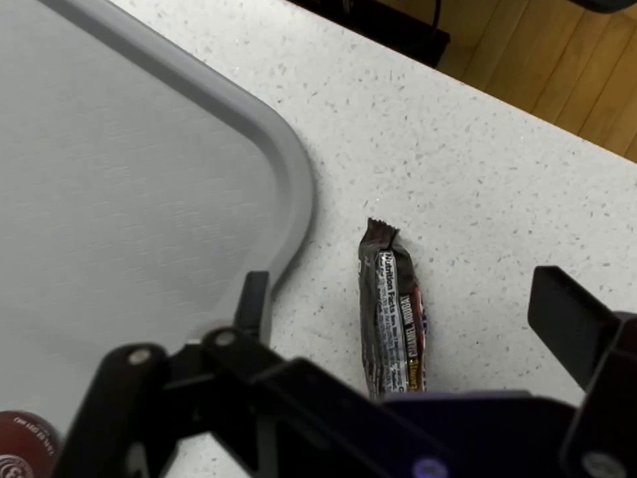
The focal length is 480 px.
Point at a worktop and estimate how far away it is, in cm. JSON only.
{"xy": [497, 200], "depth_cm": 26.7}
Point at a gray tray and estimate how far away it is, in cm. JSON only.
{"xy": [79, 165], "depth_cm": 26.9}
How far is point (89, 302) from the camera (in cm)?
28.2
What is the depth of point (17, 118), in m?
0.266
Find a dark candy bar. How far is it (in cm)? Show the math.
Pixel: (391, 312)
Endpoints: (359, 308), (423, 307)
Size in pixels = sqrt((423 - 359)^2 + (308 - 307)^2) = 64 px
True size ≈ 3.4 cm
Distance = focal length * true size / size in pixels = 480 * 3.4 / 64 = 25.5 cm
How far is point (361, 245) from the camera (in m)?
0.266
